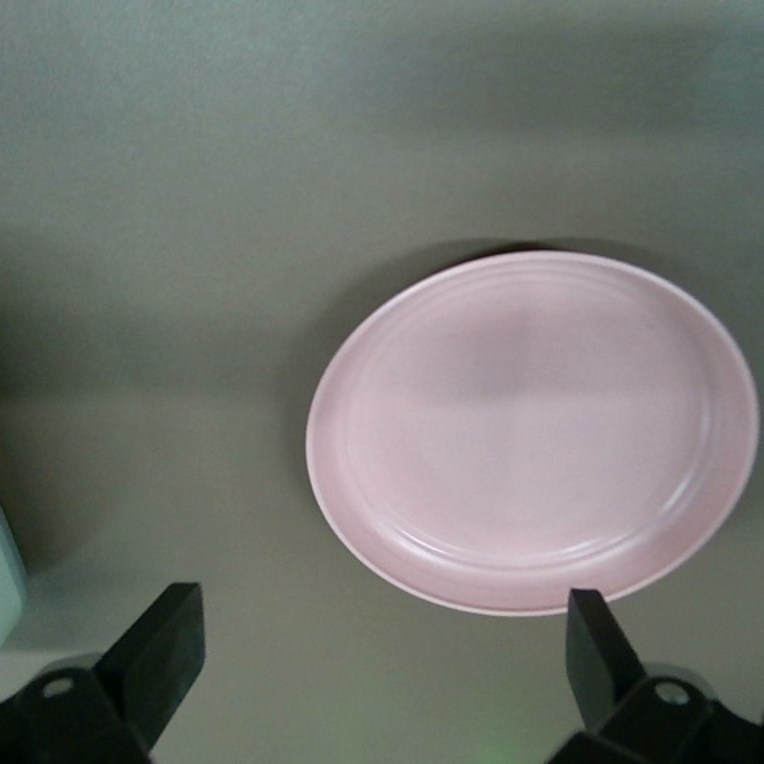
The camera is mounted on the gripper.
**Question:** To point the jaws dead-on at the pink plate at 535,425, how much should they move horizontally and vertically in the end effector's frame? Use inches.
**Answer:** 2.5in right, 1.3in up

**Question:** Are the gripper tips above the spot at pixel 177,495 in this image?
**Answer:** no

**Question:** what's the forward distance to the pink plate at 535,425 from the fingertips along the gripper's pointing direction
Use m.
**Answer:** 0.134m

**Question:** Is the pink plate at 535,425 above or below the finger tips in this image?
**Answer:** above

